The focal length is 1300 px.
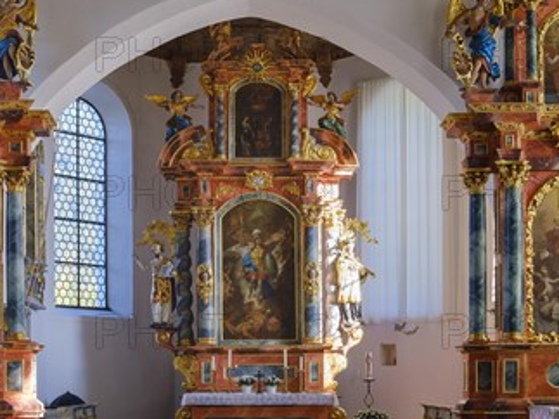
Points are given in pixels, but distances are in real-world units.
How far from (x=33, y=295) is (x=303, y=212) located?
376 cm

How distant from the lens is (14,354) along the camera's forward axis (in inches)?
475

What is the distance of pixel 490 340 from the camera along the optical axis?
487 inches

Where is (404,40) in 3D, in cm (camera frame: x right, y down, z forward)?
(124, -168, 1303)

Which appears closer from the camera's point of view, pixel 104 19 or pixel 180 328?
pixel 104 19

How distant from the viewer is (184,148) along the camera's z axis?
1762 centimetres

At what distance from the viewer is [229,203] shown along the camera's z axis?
17.6 meters

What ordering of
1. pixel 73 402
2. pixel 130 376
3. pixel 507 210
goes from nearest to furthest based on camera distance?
1. pixel 507 210
2. pixel 73 402
3. pixel 130 376

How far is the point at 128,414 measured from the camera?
1956 cm

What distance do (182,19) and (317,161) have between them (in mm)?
4487

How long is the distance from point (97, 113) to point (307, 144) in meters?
4.35

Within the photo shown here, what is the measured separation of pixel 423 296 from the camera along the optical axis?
19.5m

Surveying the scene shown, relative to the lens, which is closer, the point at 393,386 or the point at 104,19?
the point at 104,19

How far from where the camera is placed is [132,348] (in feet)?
65.0

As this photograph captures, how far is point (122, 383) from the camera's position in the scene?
19573mm

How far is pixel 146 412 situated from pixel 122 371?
2.52 feet

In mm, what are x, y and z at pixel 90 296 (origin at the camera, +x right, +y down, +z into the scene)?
(-2894, 1341, 19895)

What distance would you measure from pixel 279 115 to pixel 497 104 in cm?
590

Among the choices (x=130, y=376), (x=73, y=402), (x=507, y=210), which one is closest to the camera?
(x=507, y=210)

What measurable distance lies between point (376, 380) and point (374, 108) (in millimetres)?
4274

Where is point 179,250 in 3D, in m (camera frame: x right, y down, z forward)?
(-1.37, 0.56, 17.76)

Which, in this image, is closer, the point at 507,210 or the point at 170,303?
the point at 507,210

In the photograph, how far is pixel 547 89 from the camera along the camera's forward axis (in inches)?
495
